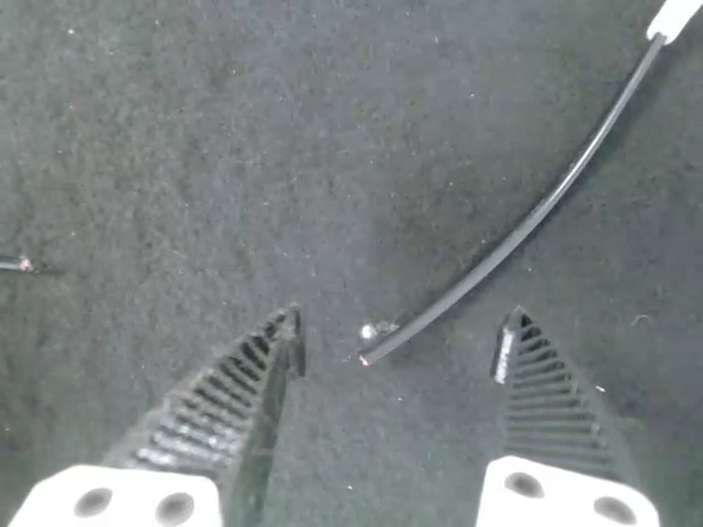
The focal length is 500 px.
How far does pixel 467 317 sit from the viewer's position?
0.160 meters

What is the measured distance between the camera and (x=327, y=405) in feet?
0.544

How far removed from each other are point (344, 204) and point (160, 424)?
0.094m

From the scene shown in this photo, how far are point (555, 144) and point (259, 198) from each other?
96mm

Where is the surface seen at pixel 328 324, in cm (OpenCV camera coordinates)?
(-0.5, 2.3, 16.5)

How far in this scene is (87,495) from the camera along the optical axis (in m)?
0.073

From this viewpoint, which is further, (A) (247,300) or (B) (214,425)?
(A) (247,300)

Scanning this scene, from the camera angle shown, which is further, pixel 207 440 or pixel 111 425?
pixel 111 425

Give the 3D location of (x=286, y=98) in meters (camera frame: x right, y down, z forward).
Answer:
(-0.019, -0.052, 0.164)

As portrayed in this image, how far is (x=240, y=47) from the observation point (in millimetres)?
165

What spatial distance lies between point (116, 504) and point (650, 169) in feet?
0.533

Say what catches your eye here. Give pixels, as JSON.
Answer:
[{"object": "black cord", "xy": [522, 232]}]

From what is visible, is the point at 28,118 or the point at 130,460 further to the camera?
the point at 28,118

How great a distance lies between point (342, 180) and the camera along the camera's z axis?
0.163m

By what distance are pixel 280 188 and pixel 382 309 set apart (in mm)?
52

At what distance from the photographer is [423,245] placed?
161mm

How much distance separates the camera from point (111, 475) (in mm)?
77

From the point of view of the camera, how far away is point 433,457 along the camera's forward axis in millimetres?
162
